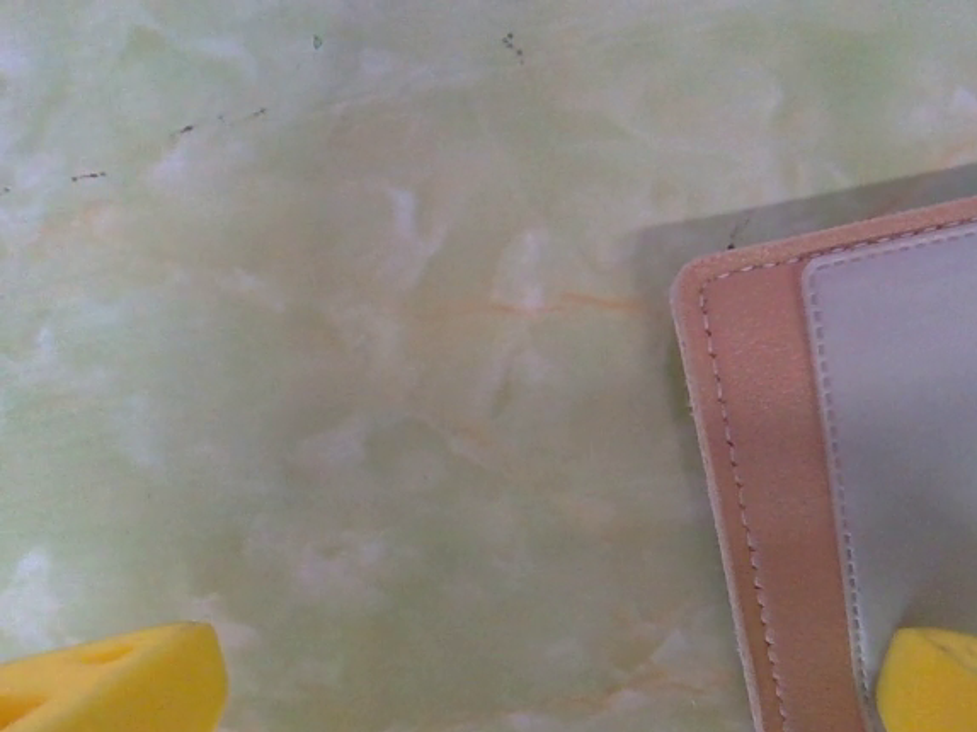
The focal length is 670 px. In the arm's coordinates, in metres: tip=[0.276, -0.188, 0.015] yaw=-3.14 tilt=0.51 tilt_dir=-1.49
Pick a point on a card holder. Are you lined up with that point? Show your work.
Card holder: at (887, 370)
Where the gripper would land: (553, 609)
Error right in the picture ≈ 0.045 m
Error up in the picture ≈ 0.035 m
Picture right, in the arm's axes = (cos(yaw), sin(yaw)) = (cos(-3.14), sin(-3.14)) = (-1.000, -0.002)
Picture up, in the arm's axes = (-sin(yaw), cos(yaw)) = (0.002, -1.000)
Move = error right × picture right + error up × picture up = 0.045 × (-1.000, -0.002) + 0.035 × (0.002, -1.000) = (-0.045, -0.035) m
New position = tip + move = (0.276, -0.188) + (-0.045, -0.035) = (0.231, -0.223) m
Length of the move = √((-0.045)² + (-0.035)²) = 0.057 m
Lined up (within 0.02 m)? 0.057 ≥ 0.02, so no
